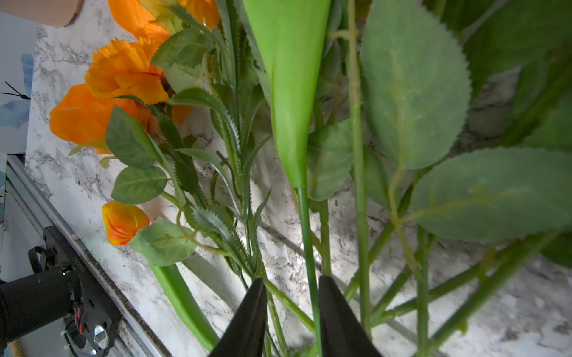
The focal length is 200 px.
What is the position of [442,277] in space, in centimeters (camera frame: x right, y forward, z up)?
(8.9, 11.4, -5.3)

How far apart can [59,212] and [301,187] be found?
1.421 feet

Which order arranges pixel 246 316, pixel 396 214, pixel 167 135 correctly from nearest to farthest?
1. pixel 246 316
2. pixel 396 214
3. pixel 167 135

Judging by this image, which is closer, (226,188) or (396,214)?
(396,214)

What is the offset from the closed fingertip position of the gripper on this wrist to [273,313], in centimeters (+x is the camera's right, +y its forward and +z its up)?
(-1.1, 5.2, -4.3)

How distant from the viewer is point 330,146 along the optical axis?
9.8 cm

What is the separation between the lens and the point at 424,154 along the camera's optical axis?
0.262 ft

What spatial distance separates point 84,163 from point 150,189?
198 mm

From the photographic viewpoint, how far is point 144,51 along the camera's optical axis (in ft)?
0.466

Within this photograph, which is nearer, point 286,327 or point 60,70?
point 286,327

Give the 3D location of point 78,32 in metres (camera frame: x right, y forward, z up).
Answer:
(-0.270, 0.258, 0.174)

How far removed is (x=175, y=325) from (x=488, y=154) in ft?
0.942

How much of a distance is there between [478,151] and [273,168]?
0.115 metres

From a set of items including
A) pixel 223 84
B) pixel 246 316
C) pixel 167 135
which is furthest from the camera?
pixel 167 135

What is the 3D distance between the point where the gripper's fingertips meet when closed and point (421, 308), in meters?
0.065

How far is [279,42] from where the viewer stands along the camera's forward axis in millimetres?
73

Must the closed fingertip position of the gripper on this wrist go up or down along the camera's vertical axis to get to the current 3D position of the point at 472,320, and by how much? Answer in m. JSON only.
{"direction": "down", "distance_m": 0.023}

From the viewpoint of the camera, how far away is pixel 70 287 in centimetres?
26.6

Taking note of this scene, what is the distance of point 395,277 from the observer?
12.3cm

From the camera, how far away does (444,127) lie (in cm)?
7.1

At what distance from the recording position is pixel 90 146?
0.560 ft

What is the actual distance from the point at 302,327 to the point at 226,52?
182 millimetres

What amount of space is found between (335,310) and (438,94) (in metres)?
0.079

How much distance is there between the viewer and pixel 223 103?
0.115m

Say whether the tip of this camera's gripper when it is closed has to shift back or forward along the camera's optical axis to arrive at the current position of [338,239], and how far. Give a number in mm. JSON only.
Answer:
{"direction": "forward", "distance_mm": 42}

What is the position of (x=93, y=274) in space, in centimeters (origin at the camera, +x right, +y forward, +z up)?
(-26.7, 27.5, -12.5)

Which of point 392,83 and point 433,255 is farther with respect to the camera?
point 433,255
